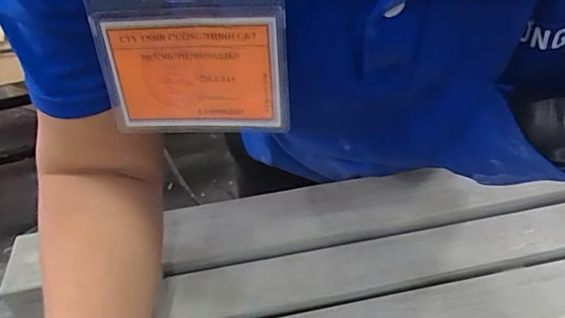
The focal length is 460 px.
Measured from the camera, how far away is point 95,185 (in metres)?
0.323

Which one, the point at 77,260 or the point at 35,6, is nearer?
the point at 35,6

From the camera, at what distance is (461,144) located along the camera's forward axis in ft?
0.917

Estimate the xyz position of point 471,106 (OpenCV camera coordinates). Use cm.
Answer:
(10.1, -2.8, 25.2)

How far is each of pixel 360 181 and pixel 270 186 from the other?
19.9 centimetres

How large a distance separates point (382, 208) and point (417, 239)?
4.5 cm

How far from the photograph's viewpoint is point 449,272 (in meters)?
0.401

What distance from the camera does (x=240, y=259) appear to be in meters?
0.415

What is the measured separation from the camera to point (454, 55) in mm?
230

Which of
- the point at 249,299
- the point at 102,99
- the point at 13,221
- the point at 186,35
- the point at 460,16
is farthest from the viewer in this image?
the point at 13,221

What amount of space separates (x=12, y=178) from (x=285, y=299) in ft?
5.591

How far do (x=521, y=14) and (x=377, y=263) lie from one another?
0.841 ft

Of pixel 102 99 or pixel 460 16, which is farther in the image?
pixel 102 99

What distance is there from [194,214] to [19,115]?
1.922 m

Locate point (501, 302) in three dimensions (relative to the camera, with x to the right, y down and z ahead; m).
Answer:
(0.174, 0.114, 0.378)

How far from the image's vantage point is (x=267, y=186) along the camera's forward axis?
657 mm

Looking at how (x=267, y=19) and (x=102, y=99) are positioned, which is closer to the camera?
(x=267, y=19)

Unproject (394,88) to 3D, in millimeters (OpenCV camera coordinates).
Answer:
(62, -39, 258)

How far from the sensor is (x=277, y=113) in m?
0.255

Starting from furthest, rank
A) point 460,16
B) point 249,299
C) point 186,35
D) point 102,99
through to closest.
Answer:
point 249,299 > point 102,99 > point 186,35 > point 460,16

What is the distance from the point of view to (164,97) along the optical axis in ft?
0.838

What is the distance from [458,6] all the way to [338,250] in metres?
0.259

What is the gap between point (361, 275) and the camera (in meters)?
0.398
